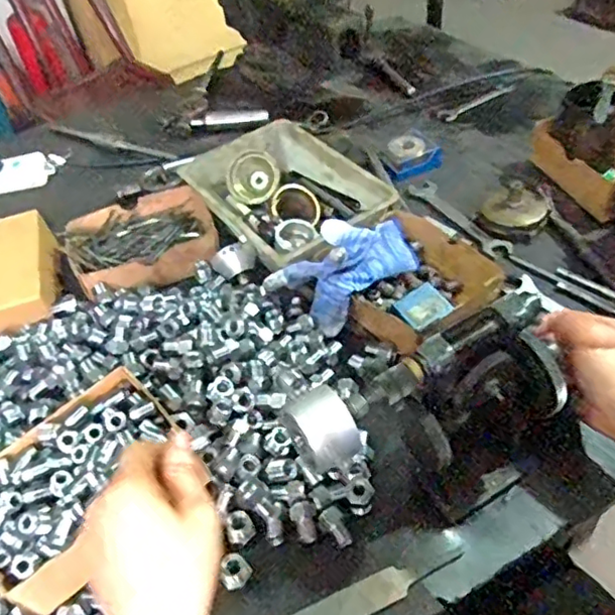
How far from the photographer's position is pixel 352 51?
103.4cm

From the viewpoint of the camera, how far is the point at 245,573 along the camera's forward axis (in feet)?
1.494

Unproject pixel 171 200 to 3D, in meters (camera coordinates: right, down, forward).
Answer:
(-0.177, -0.141, 0.789)

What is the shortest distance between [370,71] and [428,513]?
0.799 metres

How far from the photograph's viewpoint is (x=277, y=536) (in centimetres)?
47.9

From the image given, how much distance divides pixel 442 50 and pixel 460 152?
295 millimetres

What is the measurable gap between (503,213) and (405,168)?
155 millimetres

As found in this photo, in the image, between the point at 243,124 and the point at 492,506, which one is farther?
the point at 243,124

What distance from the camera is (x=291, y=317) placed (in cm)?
65.1

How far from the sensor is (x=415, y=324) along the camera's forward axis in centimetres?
60.8

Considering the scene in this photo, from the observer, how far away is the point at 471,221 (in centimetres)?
74.6

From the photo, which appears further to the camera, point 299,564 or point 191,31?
point 191,31

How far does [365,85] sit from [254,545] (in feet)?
2.662

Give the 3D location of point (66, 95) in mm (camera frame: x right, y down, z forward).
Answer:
(-764, -672, 1907)

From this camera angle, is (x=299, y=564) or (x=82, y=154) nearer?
(x=299, y=564)

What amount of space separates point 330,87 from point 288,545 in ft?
2.635

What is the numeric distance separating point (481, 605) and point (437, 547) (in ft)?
0.420

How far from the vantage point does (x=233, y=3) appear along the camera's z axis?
1.082 meters

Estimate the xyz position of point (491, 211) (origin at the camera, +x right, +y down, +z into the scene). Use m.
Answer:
(0.226, -0.118, 0.739)

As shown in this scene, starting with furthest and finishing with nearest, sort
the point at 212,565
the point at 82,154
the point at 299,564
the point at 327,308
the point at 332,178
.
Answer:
the point at 82,154 → the point at 332,178 → the point at 327,308 → the point at 299,564 → the point at 212,565

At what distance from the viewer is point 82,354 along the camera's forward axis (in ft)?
2.023

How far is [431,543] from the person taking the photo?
47.3cm

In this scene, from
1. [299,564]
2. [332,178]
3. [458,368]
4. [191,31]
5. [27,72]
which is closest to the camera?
[458,368]
